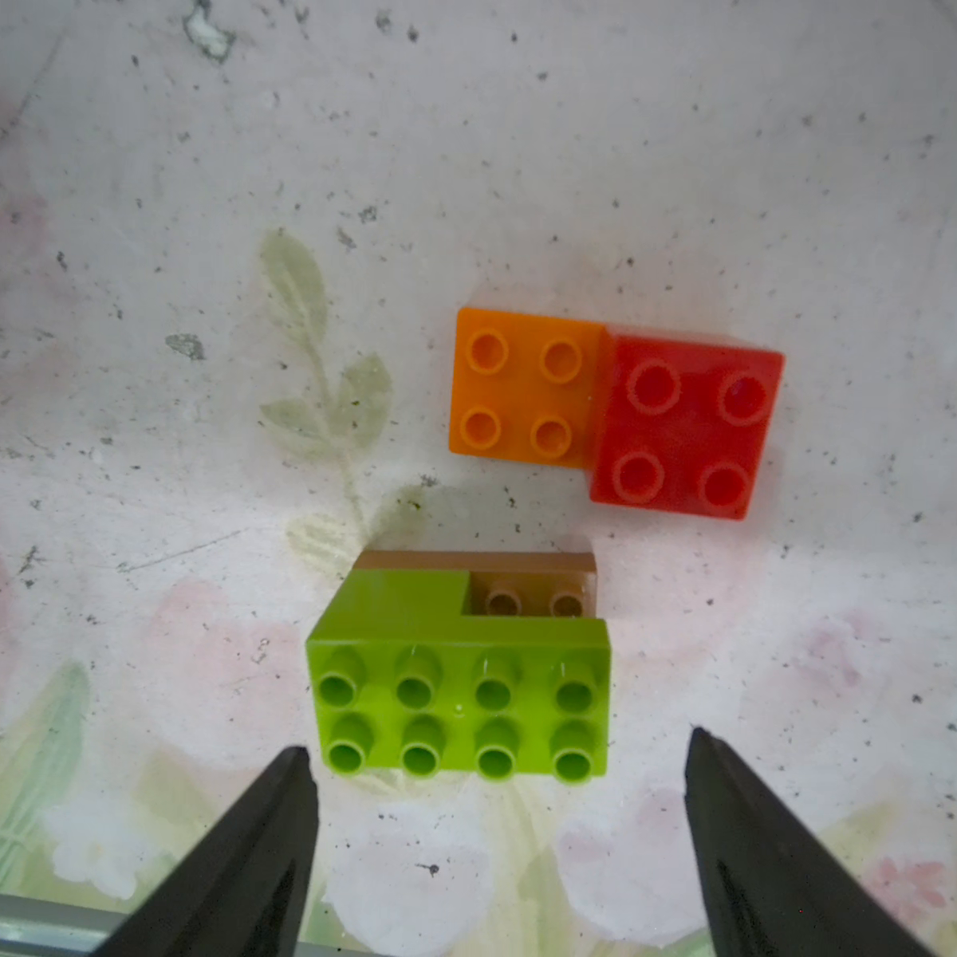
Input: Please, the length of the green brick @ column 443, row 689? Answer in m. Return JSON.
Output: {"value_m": 0.062}
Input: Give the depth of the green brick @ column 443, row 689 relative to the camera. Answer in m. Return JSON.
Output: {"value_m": 0.111}
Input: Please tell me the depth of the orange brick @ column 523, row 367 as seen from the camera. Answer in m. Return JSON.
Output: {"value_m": 0.120}
